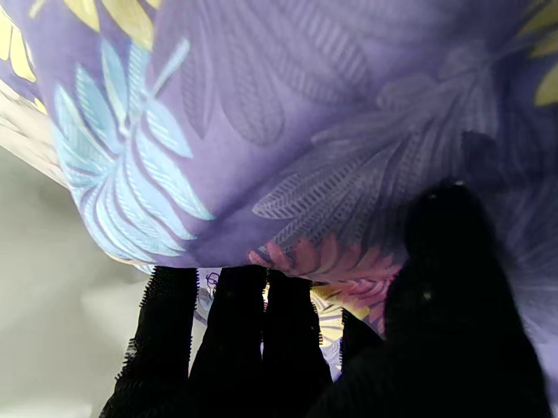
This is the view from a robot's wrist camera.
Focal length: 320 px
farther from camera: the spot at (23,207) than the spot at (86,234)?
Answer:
nope
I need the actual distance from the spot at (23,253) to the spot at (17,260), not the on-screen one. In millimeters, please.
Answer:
14 mm
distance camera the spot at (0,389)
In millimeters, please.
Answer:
513 mm
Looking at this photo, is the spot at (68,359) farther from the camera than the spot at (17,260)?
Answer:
yep
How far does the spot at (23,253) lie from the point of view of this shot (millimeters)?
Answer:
523 mm
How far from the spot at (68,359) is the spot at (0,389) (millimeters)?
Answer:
113 mm
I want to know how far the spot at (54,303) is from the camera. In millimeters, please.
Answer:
589 mm
